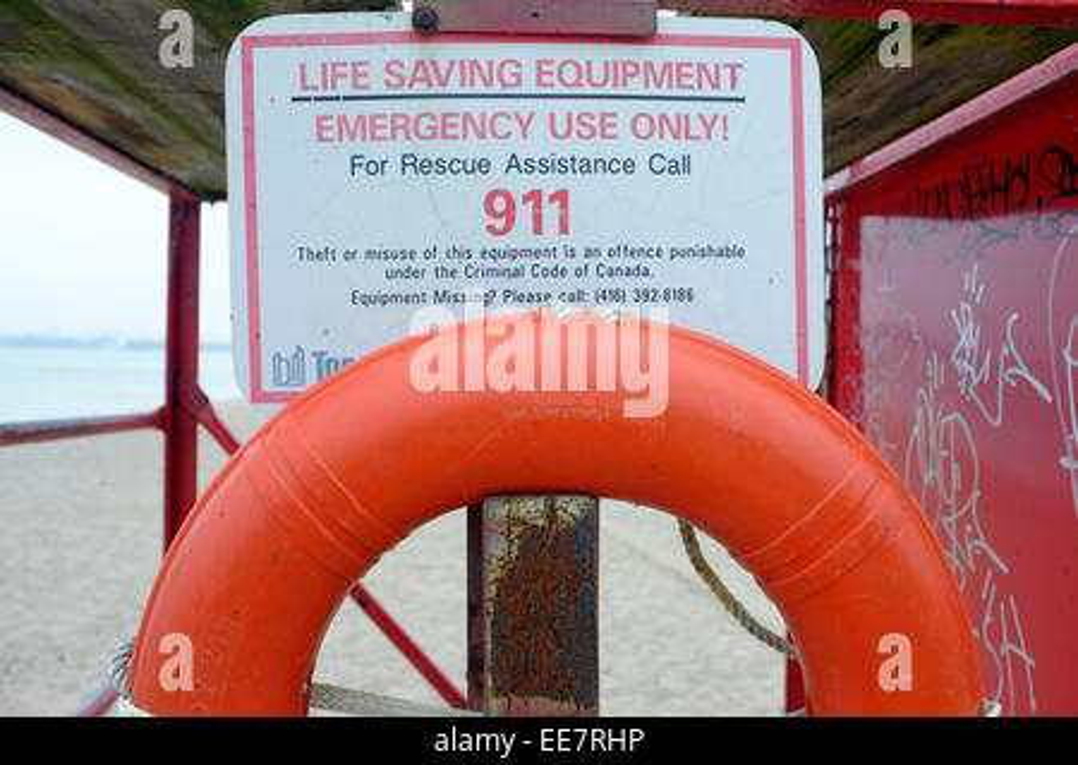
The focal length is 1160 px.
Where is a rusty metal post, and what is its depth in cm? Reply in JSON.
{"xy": [533, 605], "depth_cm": 116.4}
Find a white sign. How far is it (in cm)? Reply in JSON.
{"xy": [521, 183], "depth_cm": 123.1}
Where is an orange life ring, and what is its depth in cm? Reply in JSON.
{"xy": [561, 444], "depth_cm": 107.2}
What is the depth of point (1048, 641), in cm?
162.7
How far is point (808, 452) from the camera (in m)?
1.07
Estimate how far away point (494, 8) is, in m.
1.22
